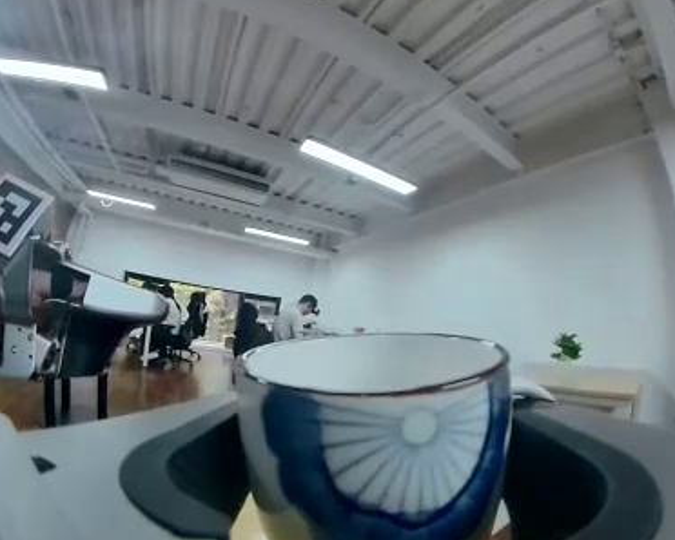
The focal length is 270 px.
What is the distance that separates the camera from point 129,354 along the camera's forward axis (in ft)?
12.033

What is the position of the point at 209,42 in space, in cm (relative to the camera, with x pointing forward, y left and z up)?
(171.6, 106.9, 176.4)

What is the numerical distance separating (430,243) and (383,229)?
110.3cm

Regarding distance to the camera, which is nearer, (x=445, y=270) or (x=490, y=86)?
(x=490, y=86)

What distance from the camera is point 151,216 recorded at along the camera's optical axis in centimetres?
438.9

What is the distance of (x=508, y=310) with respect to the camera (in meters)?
2.284

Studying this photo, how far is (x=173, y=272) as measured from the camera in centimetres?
485.7

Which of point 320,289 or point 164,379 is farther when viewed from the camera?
point 320,289

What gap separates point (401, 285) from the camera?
376.1 cm

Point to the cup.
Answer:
(378, 430)

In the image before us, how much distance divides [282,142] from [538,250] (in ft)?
9.491

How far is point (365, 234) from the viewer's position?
479.1 cm

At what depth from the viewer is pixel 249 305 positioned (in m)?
2.619

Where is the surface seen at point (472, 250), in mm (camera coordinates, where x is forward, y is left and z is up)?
(2770, -1482, 208)

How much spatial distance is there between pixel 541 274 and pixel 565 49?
1.847 metres

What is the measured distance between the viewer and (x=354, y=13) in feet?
4.633

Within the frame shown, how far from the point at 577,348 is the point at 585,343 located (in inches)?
17.63

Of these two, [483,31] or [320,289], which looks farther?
[320,289]
